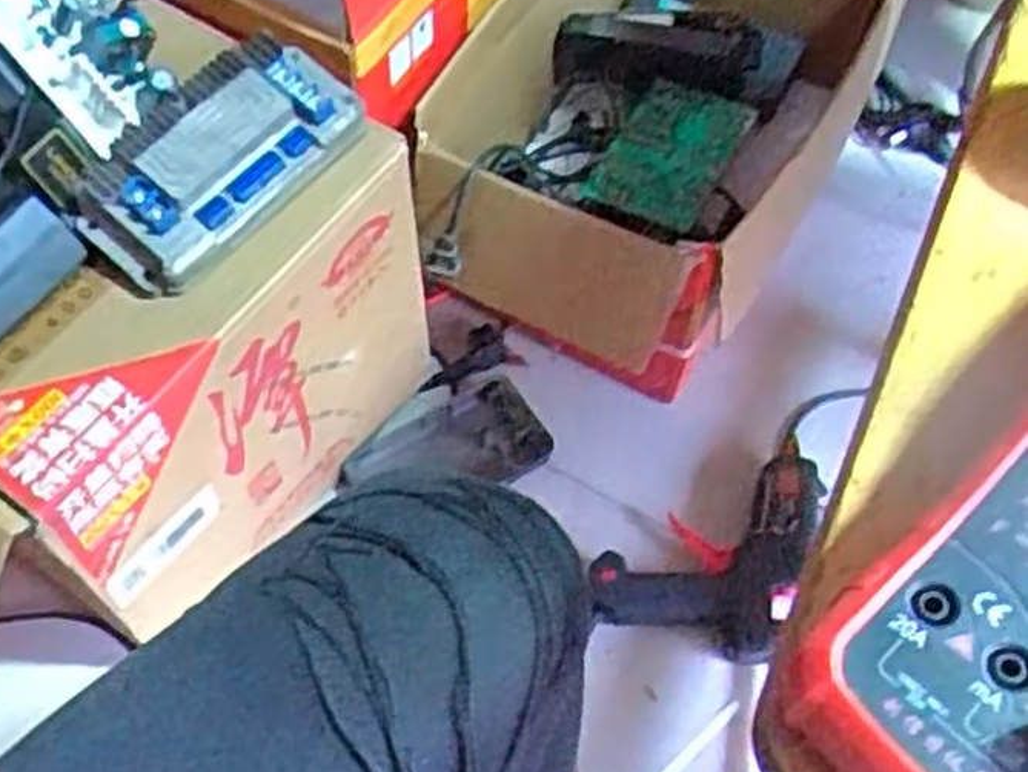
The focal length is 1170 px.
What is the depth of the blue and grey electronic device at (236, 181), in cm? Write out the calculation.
Endpoints: (101, 256), (319, 64)
Physical size ≈ 17.4 cm
Apparent size = sqrt((319 - 101)^2 + (256 - 64)^2) = 290 px
Depth = focal length * physical size / apparent size = 1170 * 17.4 / 290 = 70.2 cm
